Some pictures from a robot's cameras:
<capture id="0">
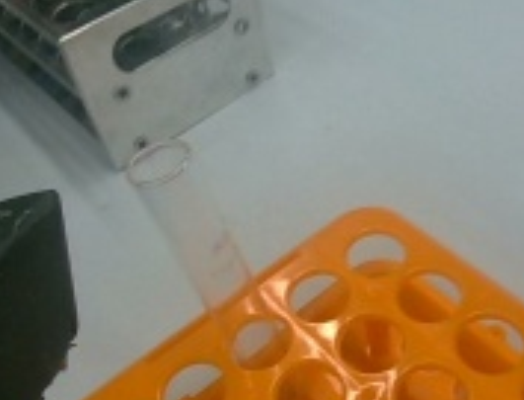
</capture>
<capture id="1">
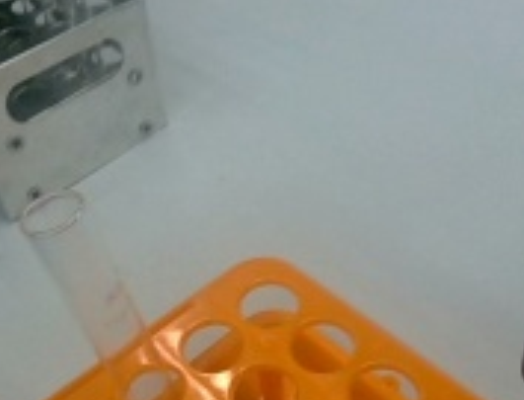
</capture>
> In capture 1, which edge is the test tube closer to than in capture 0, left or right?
left
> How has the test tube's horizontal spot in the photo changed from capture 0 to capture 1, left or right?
left
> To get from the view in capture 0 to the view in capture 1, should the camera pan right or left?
right
